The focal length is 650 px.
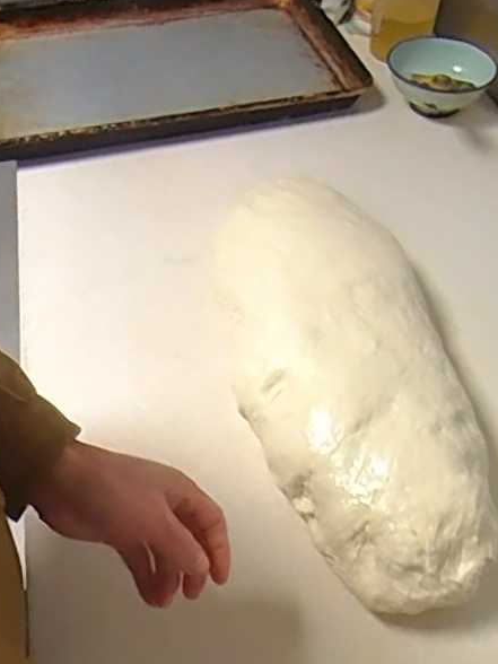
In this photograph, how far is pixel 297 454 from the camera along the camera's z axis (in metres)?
0.54

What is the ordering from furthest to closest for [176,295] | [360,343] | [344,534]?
[176,295] > [360,343] > [344,534]

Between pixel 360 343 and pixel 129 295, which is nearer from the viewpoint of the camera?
pixel 360 343

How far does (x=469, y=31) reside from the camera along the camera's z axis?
3.808 feet

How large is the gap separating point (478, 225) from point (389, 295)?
41.7cm

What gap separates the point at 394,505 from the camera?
496mm

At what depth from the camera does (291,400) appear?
1.907ft

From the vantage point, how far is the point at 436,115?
39.34 inches

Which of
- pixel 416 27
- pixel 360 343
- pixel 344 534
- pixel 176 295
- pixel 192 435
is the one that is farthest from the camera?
pixel 416 27

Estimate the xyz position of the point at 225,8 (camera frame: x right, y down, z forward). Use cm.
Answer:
(-4.3, -59.1, 122.7)

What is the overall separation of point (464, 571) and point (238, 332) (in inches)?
12.18

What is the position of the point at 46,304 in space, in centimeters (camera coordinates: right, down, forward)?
(-23.9, -3.2, 78.3)

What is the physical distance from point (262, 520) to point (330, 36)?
866 millimetres

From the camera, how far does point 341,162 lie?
1.03 m

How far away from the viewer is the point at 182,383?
0.68 m

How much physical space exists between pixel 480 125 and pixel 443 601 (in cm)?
73.6

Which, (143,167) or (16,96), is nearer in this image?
(143,167)

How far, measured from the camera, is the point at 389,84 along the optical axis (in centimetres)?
102.0

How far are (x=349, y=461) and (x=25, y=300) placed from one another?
45.0 cm

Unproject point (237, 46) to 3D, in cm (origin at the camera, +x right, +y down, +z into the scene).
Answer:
(-2.0, -52.2, 122.5)

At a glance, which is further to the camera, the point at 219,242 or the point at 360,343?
the point at 219,242

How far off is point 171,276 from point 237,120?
33.3 centimetres

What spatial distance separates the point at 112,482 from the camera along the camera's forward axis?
0.39 metres
